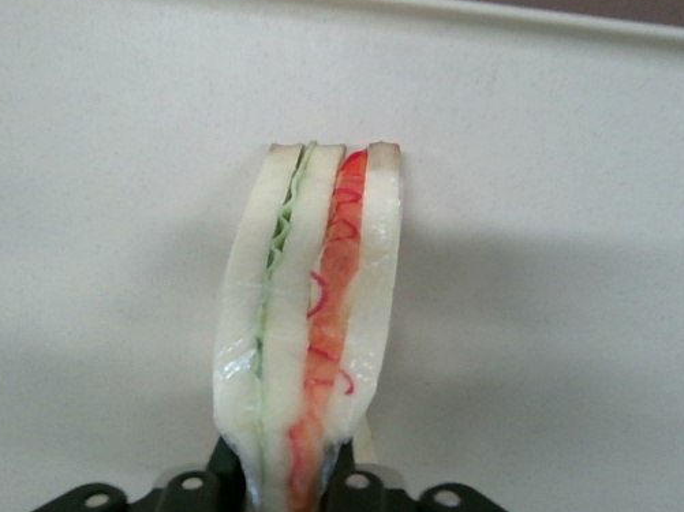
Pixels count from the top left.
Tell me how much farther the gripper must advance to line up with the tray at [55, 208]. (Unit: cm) Counting only the direction the gripper points, the tray at [55, 208] is ahead of the jaw tips by 4.8 cm.
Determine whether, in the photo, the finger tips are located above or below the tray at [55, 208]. In the photo, the finger tips are below the tray at [55, 208].
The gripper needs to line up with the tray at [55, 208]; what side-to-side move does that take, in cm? Measured left/right from the fingertips, the tray at [55, 208] sits 9.2 cm to the left.
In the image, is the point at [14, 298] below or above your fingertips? In the image, the point at [14, 298] is above the fingertips.
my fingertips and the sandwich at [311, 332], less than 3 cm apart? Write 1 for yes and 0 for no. 0
